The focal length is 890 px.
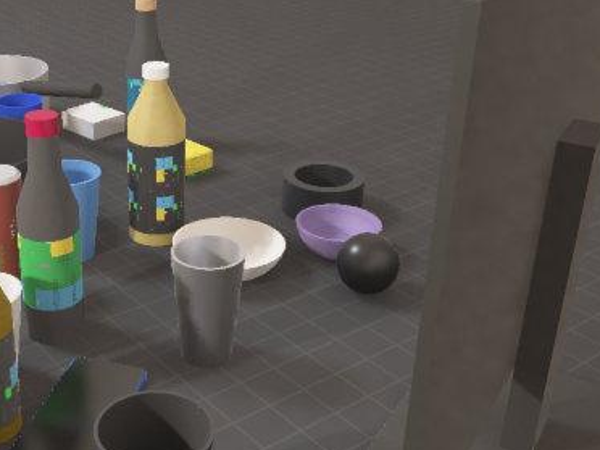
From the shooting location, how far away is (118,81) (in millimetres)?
1647

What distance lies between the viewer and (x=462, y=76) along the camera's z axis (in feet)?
1.329

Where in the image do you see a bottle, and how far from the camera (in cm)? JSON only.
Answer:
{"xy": [49, 239], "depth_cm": 81.3}

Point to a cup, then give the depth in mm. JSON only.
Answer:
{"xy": [207, 295], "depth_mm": 806}

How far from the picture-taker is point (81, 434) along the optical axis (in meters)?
0.737

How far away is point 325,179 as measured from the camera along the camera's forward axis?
1.211m

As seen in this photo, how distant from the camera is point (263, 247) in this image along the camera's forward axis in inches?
41.25

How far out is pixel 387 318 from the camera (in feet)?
3.133

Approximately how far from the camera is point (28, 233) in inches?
31.95
